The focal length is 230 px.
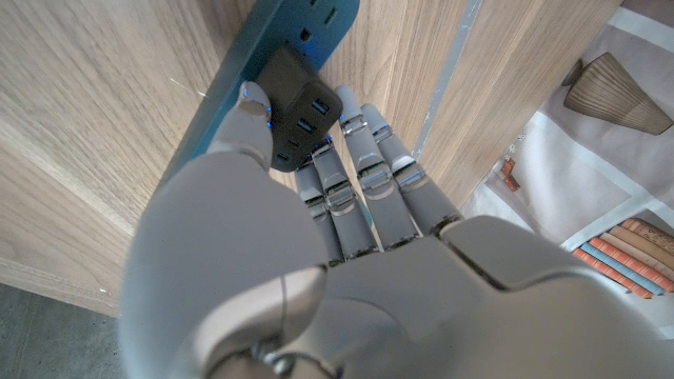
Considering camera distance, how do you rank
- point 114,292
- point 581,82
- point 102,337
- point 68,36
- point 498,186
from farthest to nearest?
point 102,337, point 498,186, point 581,82, point 114,292, point 68,36

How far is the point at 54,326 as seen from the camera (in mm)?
785

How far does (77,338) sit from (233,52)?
3.731ft

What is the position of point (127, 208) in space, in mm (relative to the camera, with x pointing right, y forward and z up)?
(-184, 211, -11)

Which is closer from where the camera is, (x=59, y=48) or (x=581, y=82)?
(x=59, y=48)

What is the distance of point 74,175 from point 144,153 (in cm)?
4.8

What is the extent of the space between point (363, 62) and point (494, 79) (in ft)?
0.686

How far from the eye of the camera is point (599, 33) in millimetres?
328

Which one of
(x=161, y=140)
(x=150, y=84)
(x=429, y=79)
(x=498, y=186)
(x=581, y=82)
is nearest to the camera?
(x=150, y=84)

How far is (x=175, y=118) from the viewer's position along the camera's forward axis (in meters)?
0.173

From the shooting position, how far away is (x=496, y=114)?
0.371m

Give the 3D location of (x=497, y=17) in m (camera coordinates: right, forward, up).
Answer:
(0.166, 0.235, 0.164)

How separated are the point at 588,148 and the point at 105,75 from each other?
23.67 inches

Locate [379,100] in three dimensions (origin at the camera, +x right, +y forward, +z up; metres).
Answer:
(0.050, 0.246, 0.092)

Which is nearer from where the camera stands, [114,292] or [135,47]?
[135,47]

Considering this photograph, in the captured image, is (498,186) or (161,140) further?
(498,186)

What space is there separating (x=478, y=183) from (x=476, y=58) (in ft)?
1.279

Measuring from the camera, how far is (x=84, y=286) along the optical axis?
259mm

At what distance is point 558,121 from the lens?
1.324ft

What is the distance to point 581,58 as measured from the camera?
1.157 ft

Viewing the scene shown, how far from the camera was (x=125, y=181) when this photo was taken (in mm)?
192

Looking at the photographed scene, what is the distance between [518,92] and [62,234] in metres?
0.561

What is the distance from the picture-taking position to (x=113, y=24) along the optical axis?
0.415 ft
